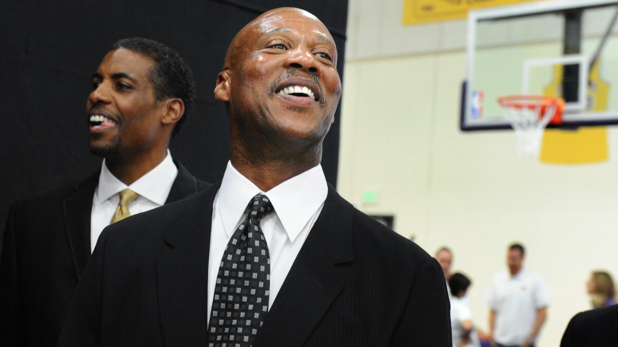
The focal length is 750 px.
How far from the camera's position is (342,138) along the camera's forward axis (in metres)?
11.5

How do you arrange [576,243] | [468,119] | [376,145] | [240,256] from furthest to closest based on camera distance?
[376,145] → [576,243] → [468,119] → [240,256]

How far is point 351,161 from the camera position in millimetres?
11516

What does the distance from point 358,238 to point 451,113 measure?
30.3 feet

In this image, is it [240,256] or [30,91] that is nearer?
[240,256]

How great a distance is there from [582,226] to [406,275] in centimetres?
850

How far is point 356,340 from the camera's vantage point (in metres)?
1.42

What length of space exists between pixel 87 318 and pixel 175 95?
0.83m

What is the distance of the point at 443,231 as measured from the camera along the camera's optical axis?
412 inches

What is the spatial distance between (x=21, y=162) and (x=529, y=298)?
245 inches

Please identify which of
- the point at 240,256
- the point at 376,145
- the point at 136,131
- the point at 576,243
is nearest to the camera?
the point at 240,256

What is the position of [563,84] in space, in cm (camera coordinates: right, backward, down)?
(241, -714, -84)

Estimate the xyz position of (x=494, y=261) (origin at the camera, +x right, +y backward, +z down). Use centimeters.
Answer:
(246, -1001, 117)

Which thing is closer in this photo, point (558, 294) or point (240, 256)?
point (240, 256)

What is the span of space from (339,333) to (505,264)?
891 centimetres

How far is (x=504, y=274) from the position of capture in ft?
25.7

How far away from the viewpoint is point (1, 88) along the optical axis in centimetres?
226

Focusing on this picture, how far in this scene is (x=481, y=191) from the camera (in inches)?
401

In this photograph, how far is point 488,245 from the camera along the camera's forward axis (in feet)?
33.0

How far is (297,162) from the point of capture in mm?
1607

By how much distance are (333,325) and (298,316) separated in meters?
0.07

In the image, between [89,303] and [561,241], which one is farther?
[561,241]

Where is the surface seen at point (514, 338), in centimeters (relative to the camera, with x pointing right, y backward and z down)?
(206, -754, 165)
